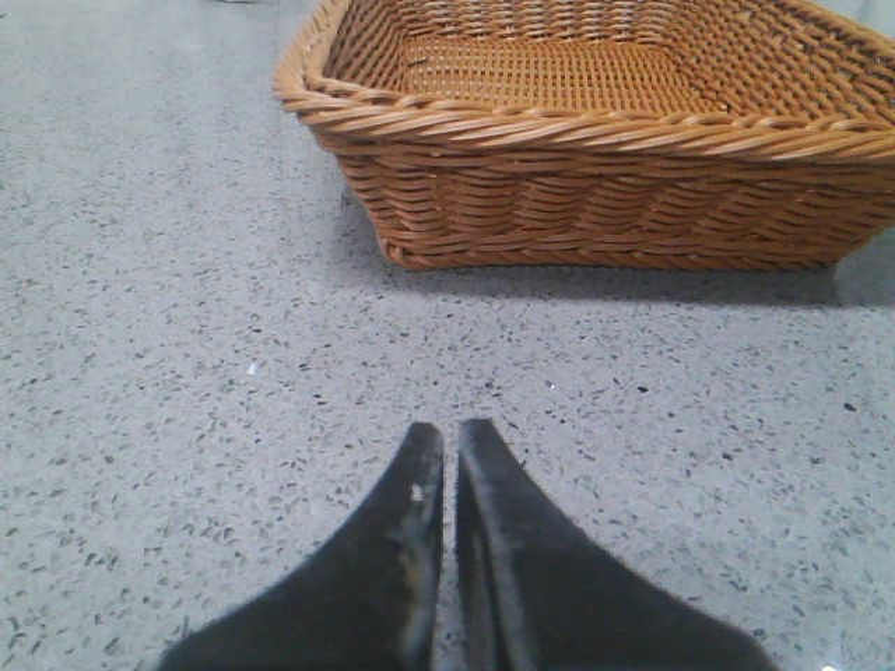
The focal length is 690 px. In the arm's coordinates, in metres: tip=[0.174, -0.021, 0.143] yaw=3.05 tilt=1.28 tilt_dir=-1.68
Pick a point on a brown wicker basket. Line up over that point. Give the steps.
Brown wicker basket: pixel (603, 182)
Where the gripper would land: (426, 633)
Error right in the image ≈ 0.044 m
Error up in the image ≈ 0.105 m
Image right, in the arm's axes = (cos(yaw), sin(yaw)) = (cos(3.05), sin(3.05)) = (-0.996, 0.091)
Image up, in the arm's axes = (-sin(yaw), cos(yaw)) = (-0.091, -0.996)
Move = error right × image right + error up × image up = 0.044 × (-0.996, 0.091) + 0.105 × (-0.091, -0.996) = (-0.053, -0.101) m
New position = tip + move = (0.174, -0.021) + (-0.053, -0.101) = (0.121, -0.122) m
Distance to move = √((-0.053)² + (-0.101)²) = 0.114 m
Already lined up (within 0.02 m)? 0.114 ≥ 0.02, so no
